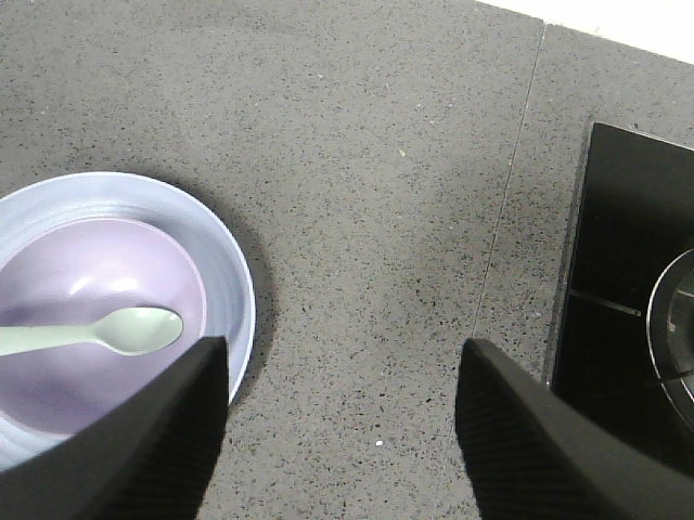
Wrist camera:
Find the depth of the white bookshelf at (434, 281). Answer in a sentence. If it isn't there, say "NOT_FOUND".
NOT_FOUND

Where in the image do you see the table, and how far from the camera (in inches)? If it isn't there, say "NOT_FOUND".
(369, 161), 17.8 inches

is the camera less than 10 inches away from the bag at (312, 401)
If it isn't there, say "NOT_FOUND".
NOT_FOUND

